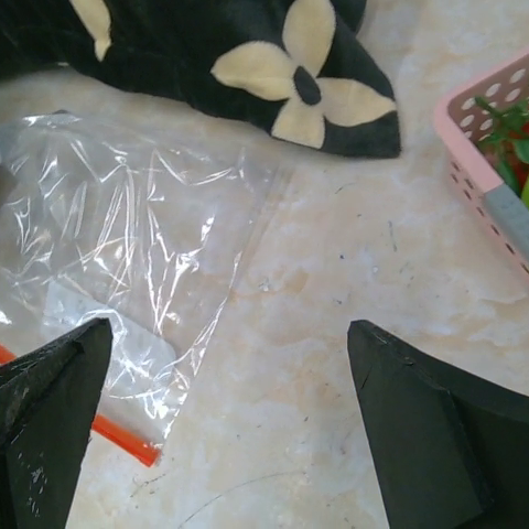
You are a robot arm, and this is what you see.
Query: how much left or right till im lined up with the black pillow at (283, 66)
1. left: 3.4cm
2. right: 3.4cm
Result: 2
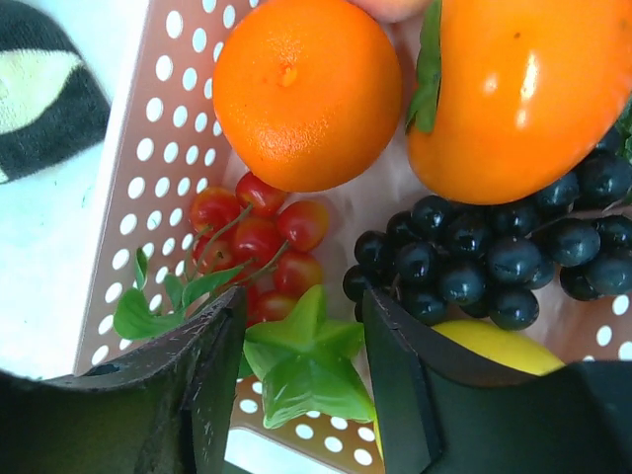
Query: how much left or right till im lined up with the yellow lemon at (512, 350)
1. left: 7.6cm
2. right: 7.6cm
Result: 2
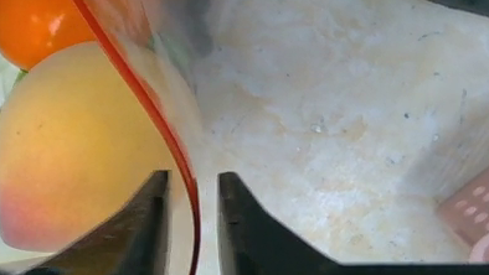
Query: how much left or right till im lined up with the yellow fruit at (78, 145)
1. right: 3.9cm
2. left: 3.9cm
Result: 2
